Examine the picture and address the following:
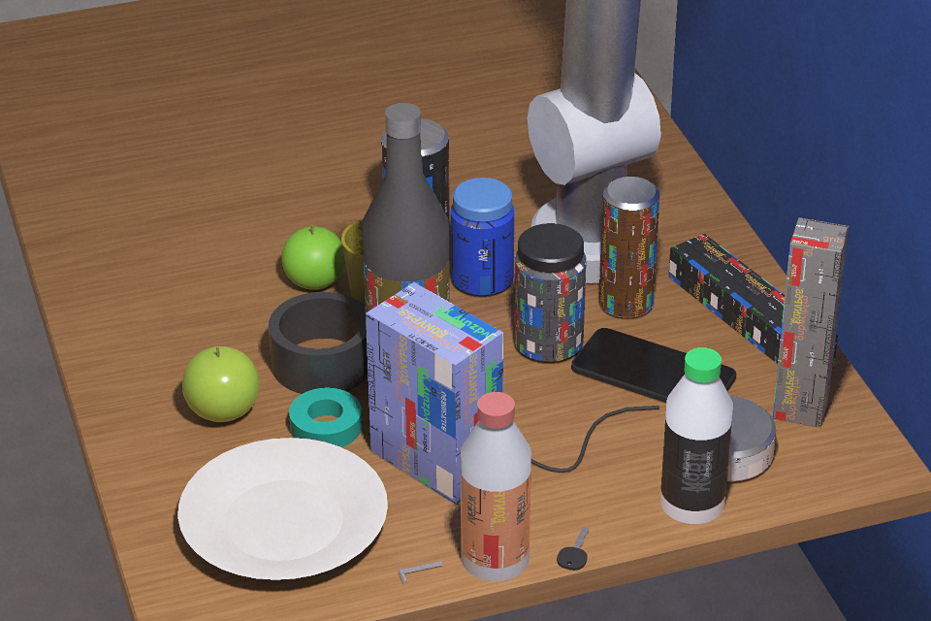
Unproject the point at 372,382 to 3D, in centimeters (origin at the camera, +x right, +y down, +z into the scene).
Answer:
(-8.1, 6.3, 202.2)

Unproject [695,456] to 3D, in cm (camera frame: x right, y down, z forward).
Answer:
(19.4, 12.3, 195.3)

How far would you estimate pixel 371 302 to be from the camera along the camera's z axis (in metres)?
2.059

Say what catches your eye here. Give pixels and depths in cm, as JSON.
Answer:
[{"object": "bottle", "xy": [696, 441], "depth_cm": 194.3}]

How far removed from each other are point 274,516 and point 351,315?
25.0 centimetres

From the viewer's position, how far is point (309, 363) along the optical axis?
6.941ft

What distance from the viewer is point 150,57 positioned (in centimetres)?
261.1

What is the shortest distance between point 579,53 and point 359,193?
35.5 cm

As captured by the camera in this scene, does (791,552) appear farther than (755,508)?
Yes

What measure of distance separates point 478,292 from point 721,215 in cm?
28.4

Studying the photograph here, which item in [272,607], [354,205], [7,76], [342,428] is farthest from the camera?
[7,76]

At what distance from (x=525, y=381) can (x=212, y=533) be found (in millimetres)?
345

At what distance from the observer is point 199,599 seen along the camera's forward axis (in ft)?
6.331

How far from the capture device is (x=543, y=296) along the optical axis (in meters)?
2.123

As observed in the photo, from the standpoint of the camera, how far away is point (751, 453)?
2024 mm

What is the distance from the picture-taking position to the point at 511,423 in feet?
6.144

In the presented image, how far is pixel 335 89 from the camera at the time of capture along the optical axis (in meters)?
2.556

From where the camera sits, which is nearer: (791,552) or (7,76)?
(7,76)
